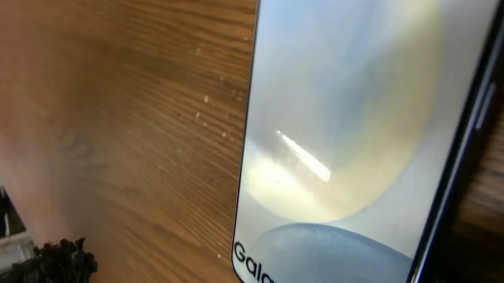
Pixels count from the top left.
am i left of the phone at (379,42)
Yes.
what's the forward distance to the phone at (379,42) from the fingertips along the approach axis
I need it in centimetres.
~1.9cm.
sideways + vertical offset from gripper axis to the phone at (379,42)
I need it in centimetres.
3.8cm to the right, 6.1cm up.
